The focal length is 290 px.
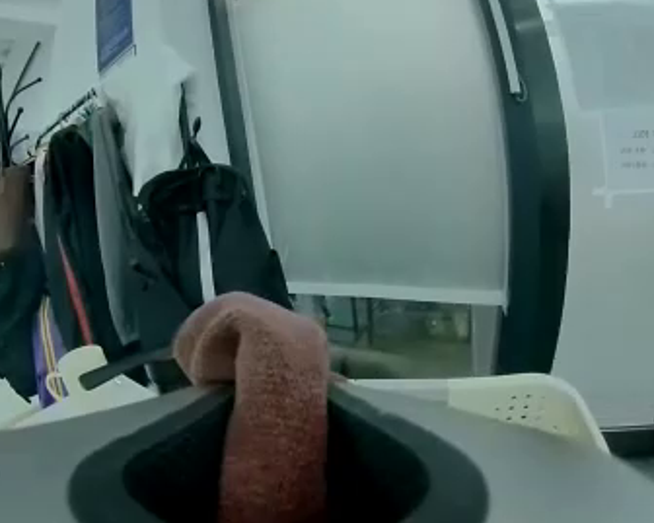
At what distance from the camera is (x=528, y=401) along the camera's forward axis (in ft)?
0.620

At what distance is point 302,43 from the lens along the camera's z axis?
0.888 meters

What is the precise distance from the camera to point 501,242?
0.843 metres

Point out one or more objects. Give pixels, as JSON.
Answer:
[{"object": "paper sheet", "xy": [651, 156]}]

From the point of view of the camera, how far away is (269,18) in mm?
897

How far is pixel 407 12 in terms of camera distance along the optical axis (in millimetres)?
730

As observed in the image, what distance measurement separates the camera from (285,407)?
0.290ft

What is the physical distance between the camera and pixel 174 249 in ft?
1.869

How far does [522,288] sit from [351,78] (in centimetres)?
83.2

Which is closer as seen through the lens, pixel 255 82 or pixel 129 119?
pixel 129 119

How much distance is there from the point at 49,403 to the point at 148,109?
1.002 m

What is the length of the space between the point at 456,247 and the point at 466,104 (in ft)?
1.417

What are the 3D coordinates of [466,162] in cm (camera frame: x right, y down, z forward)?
(41.6, -28.5, 81.6)

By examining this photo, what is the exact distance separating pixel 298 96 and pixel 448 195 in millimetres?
618

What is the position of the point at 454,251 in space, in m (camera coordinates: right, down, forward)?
(0.406, -0.028, 0.916)

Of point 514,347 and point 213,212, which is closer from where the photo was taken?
point 213,212

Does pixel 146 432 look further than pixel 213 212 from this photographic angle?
No

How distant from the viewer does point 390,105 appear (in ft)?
2.794
